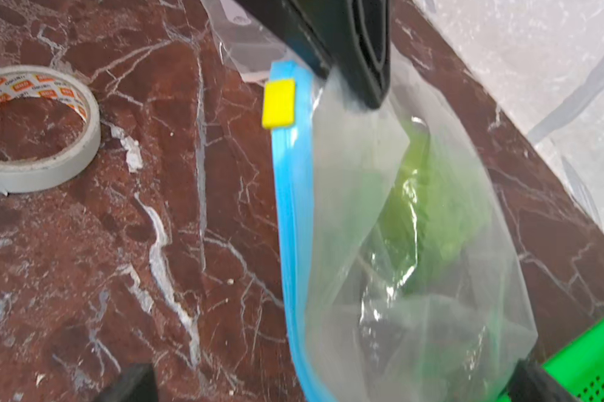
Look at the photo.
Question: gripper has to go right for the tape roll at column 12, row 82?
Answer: no

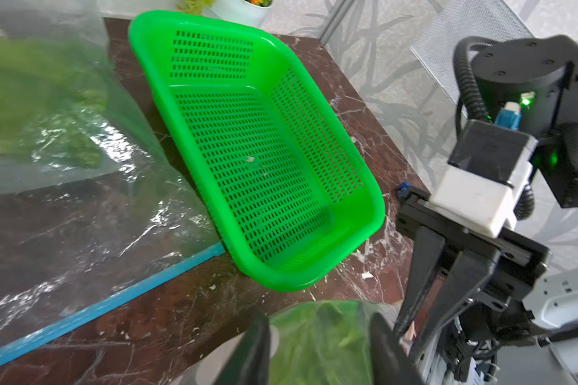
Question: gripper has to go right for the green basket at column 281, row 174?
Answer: no

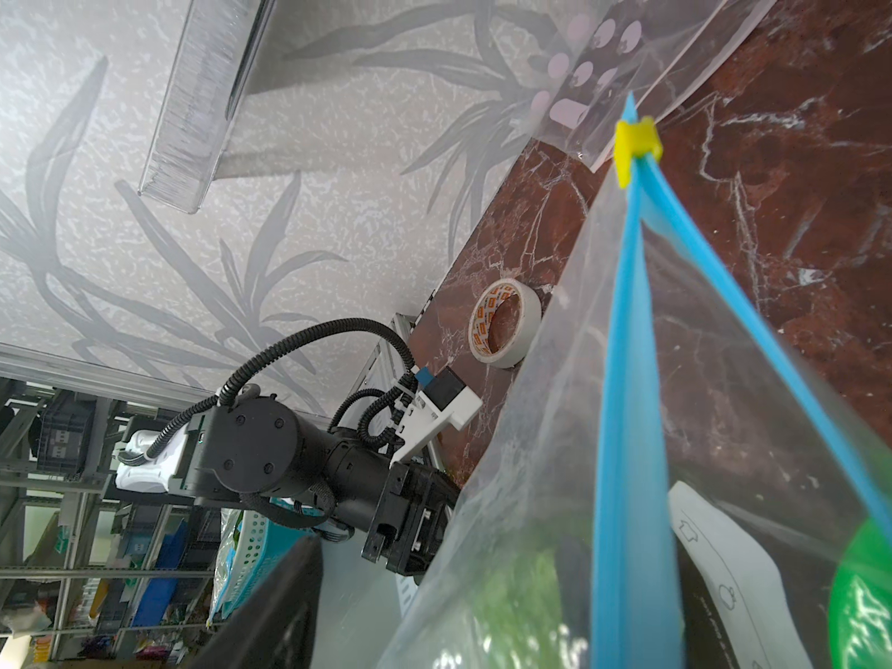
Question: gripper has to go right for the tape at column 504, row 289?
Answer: yes

